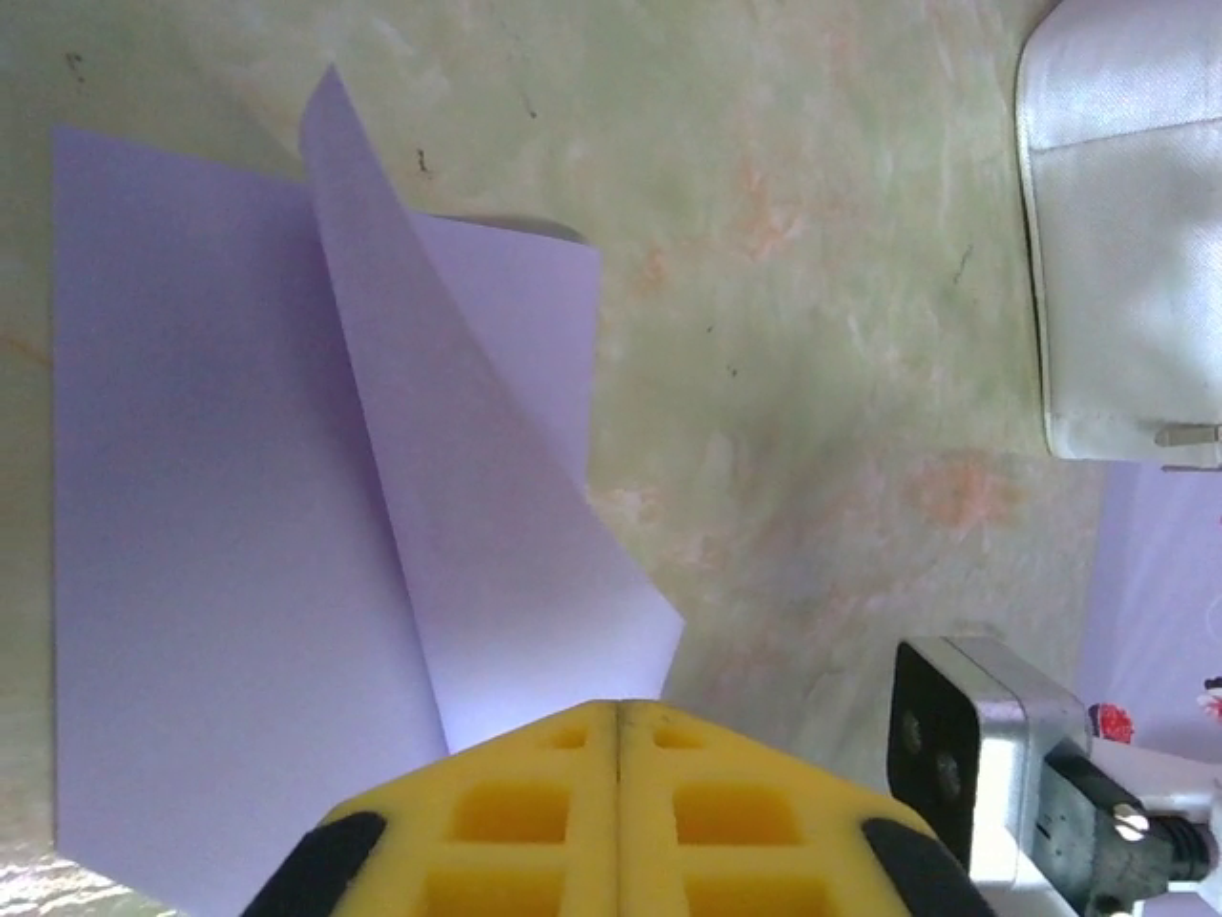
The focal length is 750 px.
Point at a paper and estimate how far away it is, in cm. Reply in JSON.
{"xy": [249, 679], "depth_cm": 12.2}
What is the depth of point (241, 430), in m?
0.118
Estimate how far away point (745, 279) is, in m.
0.214
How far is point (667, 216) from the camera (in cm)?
18.7
